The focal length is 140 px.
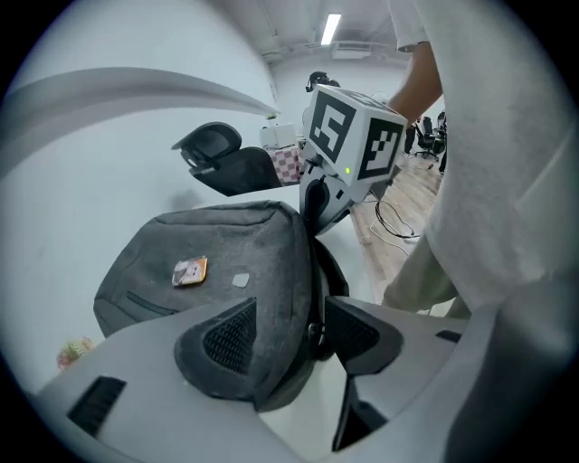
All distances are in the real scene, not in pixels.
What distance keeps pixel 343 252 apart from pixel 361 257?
29mm

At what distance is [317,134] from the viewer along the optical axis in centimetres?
11.7

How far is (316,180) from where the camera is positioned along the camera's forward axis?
184 millimetres

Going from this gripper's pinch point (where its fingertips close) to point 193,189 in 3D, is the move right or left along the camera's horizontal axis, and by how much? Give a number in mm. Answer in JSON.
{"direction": "left", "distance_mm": 624}

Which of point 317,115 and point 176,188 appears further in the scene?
point 176,188

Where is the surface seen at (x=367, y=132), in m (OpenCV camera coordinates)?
(0.053, -0.069, 0.075)

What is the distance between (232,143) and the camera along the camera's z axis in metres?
0.443

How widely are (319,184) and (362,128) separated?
111 mm

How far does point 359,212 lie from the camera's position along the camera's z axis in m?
1.303

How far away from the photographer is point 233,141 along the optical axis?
43.9 cm

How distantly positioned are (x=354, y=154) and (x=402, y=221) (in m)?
1.416

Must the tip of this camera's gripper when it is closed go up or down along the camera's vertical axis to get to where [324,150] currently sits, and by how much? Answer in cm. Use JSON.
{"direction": "up", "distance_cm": 13.2}

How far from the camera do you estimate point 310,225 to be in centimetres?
21.5

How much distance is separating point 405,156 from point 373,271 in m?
2.924

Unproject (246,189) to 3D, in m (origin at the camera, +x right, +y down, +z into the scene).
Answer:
(-0.236, -0.222, 0.692)

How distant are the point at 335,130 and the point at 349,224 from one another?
0.186 metres

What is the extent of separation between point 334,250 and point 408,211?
1.497m

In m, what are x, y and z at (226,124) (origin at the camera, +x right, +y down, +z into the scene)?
(-0.231, -0.386, 0.392)

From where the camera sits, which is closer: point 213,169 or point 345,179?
point 345,179

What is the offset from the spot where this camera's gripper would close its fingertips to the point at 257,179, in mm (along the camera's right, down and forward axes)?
(-161, -290, 485)

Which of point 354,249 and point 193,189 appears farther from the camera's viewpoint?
point 193,189

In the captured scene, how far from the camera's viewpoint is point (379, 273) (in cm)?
83.9

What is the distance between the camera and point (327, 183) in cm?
17.0

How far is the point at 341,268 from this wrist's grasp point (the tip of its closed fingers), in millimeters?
101

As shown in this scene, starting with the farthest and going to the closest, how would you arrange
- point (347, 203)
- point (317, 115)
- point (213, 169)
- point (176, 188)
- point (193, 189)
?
point (193, 189)
point (176, 188)
point (213, 169)
point (347, 203)
point (317, 115)

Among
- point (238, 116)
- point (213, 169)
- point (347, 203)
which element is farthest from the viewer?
point (238, 116)

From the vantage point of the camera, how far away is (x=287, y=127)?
4.416 ft
